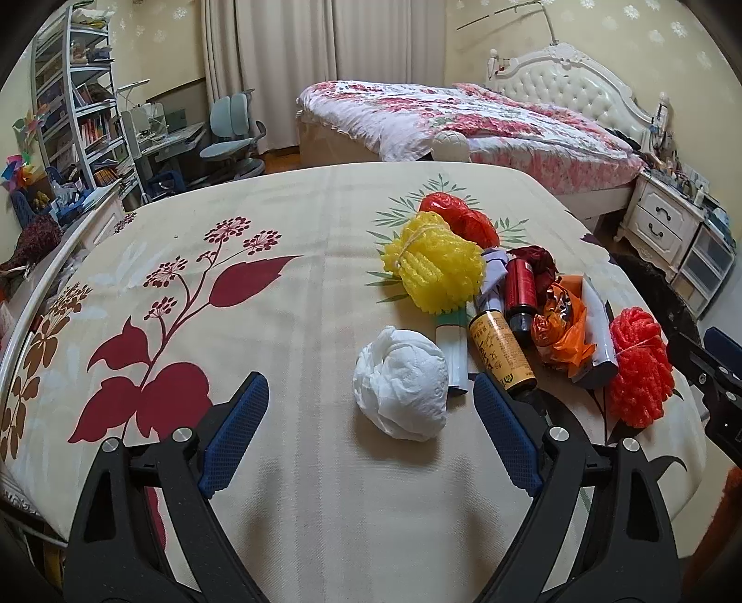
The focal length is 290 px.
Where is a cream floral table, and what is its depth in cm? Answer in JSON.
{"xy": [288, 287], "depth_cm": 21.4}
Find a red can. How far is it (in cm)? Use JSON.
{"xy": [521, 290], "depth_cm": 17.6}
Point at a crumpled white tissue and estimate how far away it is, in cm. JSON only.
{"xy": [401, 382], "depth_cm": 12.0}
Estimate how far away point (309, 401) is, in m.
0.149
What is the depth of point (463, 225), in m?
0.221
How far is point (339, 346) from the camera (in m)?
0.175
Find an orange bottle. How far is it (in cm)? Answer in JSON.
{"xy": [501, 350], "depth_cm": 14.4}
